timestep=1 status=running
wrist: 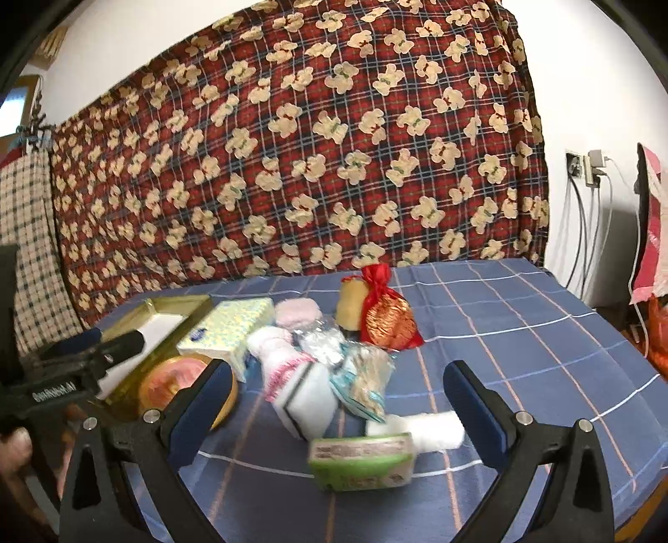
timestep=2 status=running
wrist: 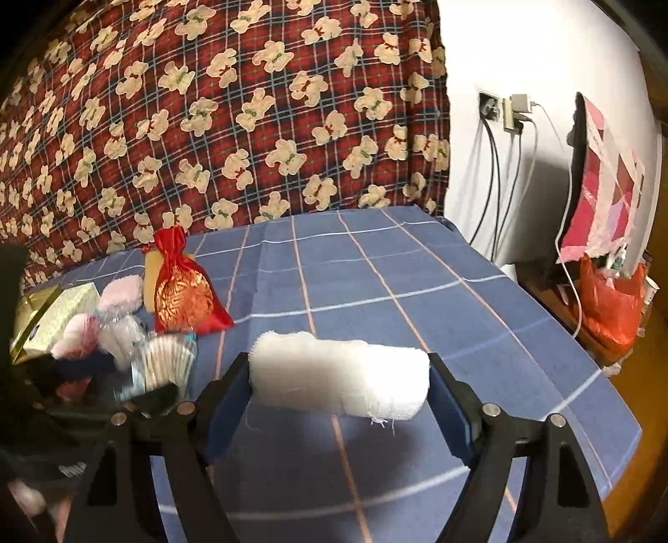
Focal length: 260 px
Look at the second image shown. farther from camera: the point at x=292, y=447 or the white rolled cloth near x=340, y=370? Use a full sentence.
From the camera's viewpoint, the farther of the point at x=292, y=447 and the white rolled cloth near x=340, y=370 is the point at x=292, y=447.
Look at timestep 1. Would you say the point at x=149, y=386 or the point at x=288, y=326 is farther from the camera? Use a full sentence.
Checking the point at x=149, y=386 against the point at x=288, y=326, the farther from the camera turns out to be the point at x=288, y=326.
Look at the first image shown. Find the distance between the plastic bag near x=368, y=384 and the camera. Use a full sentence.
The plastic bag near x=368, y=384 appears at a camera distance of 20.9 cm.
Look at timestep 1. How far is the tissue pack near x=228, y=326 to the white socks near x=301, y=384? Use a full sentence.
The 3D distance between the tissue pack near x=228, y=326 and the white socks near x=301, y=384 comes to 15.4 cm.
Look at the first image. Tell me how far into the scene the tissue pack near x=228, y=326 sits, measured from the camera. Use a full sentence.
Relative to the camera, the tissue pack near x=228, y=326 sits at a depth of 30.3 cm.
